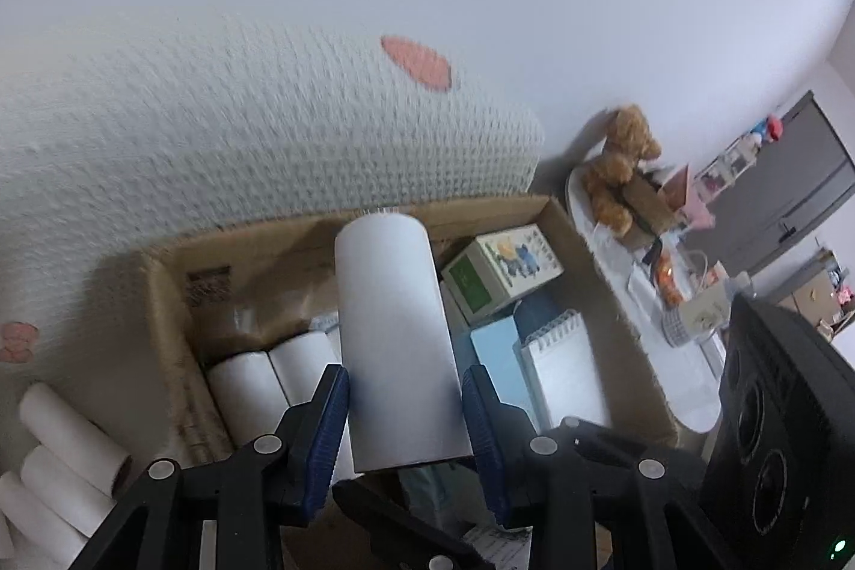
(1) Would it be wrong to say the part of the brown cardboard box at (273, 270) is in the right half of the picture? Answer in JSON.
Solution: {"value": "yes"}
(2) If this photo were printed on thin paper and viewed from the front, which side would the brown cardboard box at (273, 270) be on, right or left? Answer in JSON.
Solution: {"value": "left"}
